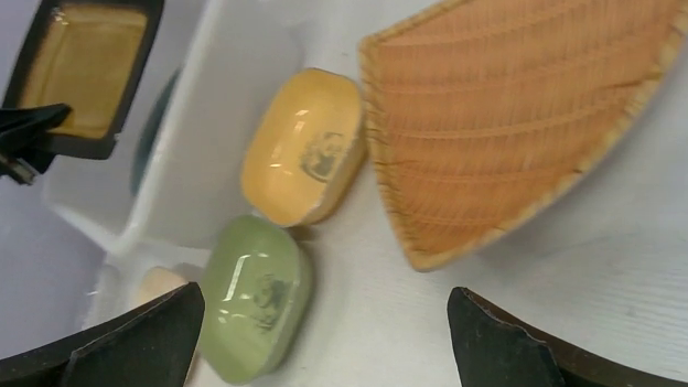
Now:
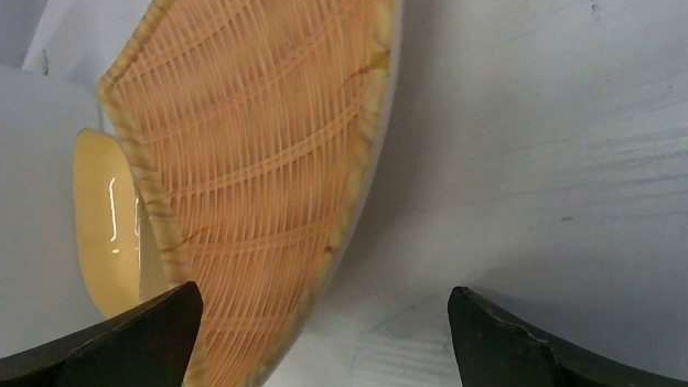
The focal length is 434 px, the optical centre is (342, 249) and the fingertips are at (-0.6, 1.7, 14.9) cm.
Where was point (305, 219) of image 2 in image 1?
[519, 168]
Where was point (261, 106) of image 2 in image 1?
[496, 95]
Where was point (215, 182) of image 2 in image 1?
[430, 134]
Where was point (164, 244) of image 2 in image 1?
[379, 159]
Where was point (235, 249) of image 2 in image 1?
[440, 179]
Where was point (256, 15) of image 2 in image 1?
[521, 37]
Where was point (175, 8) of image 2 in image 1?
[453, 12]
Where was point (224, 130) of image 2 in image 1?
[452, 102]
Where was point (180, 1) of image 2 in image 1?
[459, 10]
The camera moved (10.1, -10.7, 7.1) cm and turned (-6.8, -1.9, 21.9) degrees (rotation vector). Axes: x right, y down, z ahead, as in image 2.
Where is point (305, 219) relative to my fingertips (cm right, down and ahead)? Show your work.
Same point in image 1: (519, 168)
Lens distortion: small
Without the rotation = (519, 168) rotated by (6.8, 1.9, -21.9) degrees = (487, 46)
Parallax in x = 487 - 305 = 182 px
Pixels from centre = 487 - 342 = 145 px
Depth = (focal length × move right - pixels from centre × move ahead) / parallax = (434 × 10.1 - 145 × 7.1) / 182 = (4383.4 - 1029.5) / 182 = 3353.9 / 182 = 18.4 cm
Right of the camera = (x - centre x) × depth / focal length = (305 - 342) × 18.4 / 434 = -1.6 cm
Down from the camera = (y - centre y) × depth / focal length = (219 - 249) × 18.4 / 434 = -1.3 cm
From the fingertips = (right, down, depth) - fingertips = (-1.6, -1.3, 18.4) - (-0.6, 1.7, 14.9) = (-1.0, -3.0, 3.5) cm
Is that point where the fingertips would close? no
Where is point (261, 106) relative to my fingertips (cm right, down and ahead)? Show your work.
Same point in image 1: (496, 95)
Lens distortion: small
Without the rotation = (496, 95) rotated by (6.8, 1.9, -21.9) degrees = (438, -20)
Parallax in x = 438 - 261 = 177 px
Pixels from centre = 438 - 342 = 96 px
Depth = (focal length × move right - pixels from centre × move ahead) / parallax = (434 × 10.1 - 96 × 7.1) / 177 = (4383.4 - 681.6) / 177 = 3701.8 / 177 = 20.9 cm
Right of the camera = (x - centre x) × depth / focal length = (261 - 342) × 20.9 / 434 = -3.9 cm
Down from the camera = (y - centre y) × depth / focal length = (106 - 249) × 20.9 / 434 = -6.9 cm
From the fingertips = (right, down, depth) - fingertips = (-3.9, -6.9, 20.9) - (-0.6, 1.7, 14.9) = (-3.3, -8.6, 6.0) cm
Is that point where the fingertips would close? no
